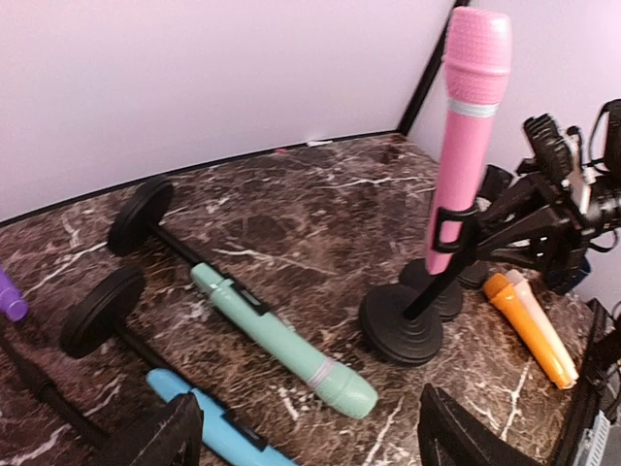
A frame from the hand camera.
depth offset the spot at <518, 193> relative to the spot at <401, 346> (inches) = -3
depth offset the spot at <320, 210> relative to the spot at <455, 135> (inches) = 13
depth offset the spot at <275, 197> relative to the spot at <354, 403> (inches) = 9
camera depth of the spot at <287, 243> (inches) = 19
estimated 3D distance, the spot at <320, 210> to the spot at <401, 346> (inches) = 11
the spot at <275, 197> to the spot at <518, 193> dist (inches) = 15
